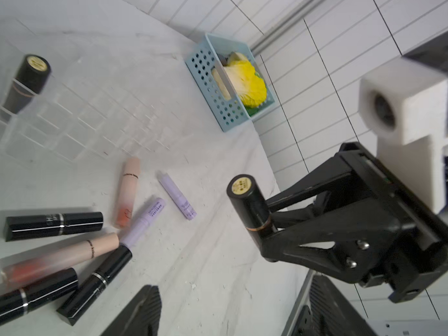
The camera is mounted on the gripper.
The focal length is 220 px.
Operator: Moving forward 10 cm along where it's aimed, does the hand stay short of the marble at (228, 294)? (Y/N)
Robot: Y.
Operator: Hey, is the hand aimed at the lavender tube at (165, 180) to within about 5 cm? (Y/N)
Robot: N.
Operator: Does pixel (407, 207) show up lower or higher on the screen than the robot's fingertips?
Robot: Higher.
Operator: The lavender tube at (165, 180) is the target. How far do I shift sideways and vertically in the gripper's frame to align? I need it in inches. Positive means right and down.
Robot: [-3.5, 3.2]
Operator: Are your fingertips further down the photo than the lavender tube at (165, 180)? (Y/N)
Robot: Y.
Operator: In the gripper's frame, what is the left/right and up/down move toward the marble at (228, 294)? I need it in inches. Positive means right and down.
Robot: [0.3, 10.4]
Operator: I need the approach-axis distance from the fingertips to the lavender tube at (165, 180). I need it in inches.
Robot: 9.2
